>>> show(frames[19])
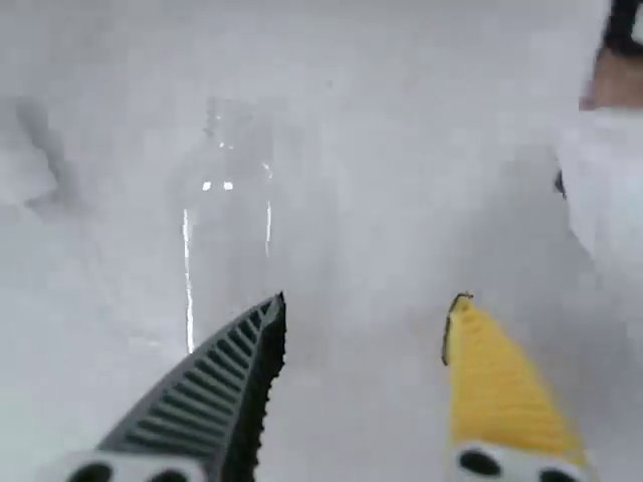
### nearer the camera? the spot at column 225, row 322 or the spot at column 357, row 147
The spot at column 357, row 147

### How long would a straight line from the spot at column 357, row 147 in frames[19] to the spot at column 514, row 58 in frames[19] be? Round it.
6 cm

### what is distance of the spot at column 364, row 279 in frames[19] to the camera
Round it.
20 cm

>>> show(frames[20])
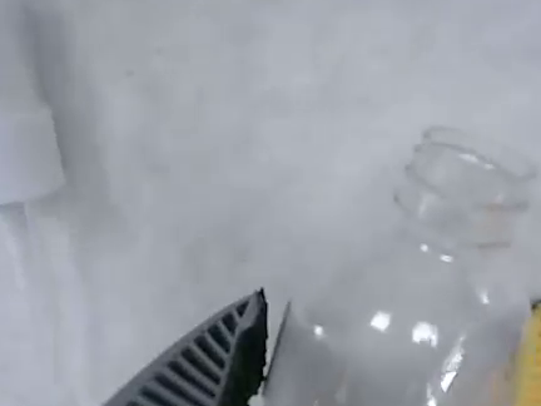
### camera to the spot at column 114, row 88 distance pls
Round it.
13 cm

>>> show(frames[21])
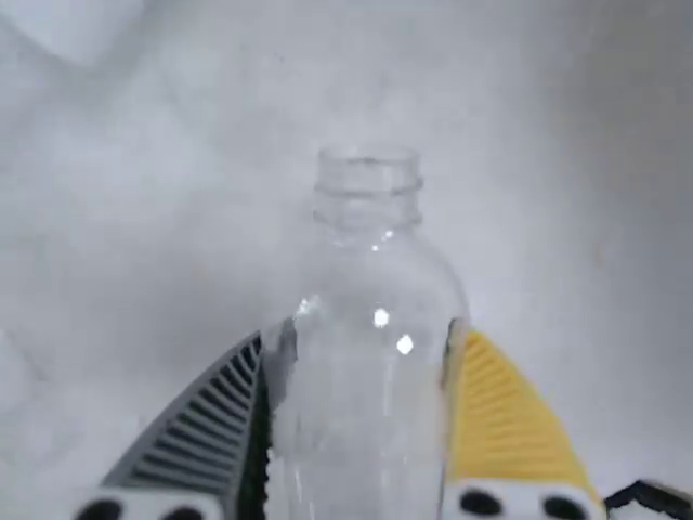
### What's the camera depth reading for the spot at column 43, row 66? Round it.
11 cm

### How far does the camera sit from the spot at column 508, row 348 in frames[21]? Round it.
15 cm

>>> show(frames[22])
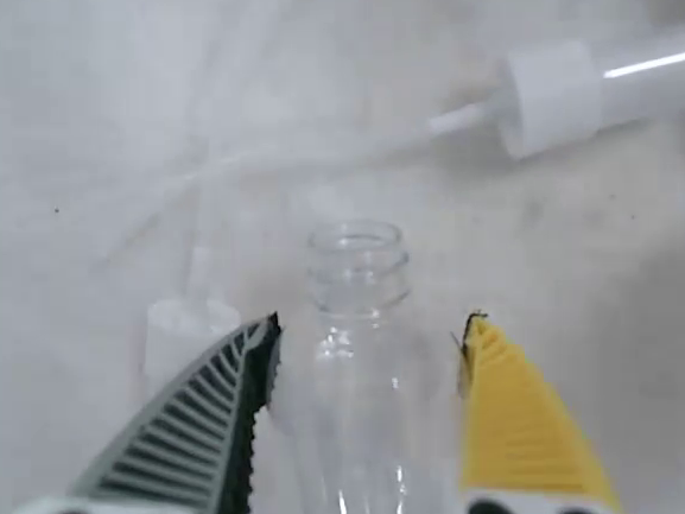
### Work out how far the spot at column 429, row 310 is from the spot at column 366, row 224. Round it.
3 cm

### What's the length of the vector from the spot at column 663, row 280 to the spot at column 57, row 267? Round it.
17 cm

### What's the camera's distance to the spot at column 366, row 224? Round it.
14 cm

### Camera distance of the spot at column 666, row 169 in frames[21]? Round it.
12 cm

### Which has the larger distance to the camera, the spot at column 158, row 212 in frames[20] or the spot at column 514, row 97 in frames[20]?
The spot at column 158, row 212 in frames[20]

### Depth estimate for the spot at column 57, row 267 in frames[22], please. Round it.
16 cm

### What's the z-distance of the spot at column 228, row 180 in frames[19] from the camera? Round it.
19 cm

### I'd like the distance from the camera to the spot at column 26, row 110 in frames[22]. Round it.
15 cm

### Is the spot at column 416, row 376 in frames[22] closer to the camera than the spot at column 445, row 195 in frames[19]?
Yep

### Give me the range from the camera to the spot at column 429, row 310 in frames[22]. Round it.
14 cm

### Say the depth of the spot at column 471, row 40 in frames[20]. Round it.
10 cm

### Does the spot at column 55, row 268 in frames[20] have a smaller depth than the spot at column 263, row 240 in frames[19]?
Yep

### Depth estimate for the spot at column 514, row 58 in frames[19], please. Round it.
15 cm

